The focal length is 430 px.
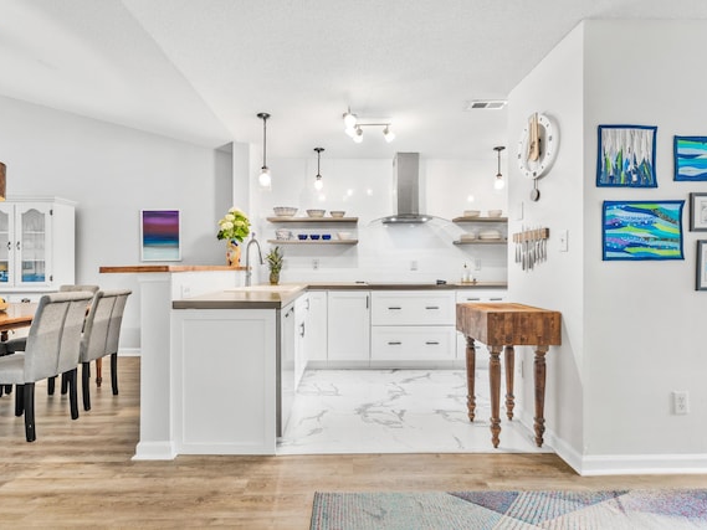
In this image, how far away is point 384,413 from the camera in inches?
125

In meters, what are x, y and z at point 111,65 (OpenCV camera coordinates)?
(-1.93, -1.59, 3.35)

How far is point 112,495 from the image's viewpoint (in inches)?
79.5

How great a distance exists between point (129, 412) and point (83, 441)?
545 millimetres

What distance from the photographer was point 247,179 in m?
4.85

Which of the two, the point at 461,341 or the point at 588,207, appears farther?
the point at 461,341

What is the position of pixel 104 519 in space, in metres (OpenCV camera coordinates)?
(-1.08, 1.10, 1.82)

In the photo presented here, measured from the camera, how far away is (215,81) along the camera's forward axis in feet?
10.4

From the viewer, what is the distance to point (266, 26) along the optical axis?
245 cm

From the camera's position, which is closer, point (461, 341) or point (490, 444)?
point (490, 444)

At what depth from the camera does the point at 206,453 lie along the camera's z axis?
2444mm

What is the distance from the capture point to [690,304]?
7.64 feet

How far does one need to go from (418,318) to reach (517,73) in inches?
98.3

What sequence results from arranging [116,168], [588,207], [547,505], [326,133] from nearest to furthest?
[547,505] < [588,207] < [326,133] < [116,168]

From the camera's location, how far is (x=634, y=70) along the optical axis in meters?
2.32

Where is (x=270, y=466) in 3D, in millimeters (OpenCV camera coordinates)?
(-457, 1101, 2325)

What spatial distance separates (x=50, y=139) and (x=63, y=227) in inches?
46.7

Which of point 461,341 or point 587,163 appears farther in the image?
point 461,341

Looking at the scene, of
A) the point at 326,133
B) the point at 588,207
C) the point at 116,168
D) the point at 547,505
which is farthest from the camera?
the point at 116,168

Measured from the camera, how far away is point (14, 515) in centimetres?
185

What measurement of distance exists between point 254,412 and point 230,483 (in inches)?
16.0

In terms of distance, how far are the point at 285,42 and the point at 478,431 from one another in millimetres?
2778

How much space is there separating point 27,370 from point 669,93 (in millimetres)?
4075
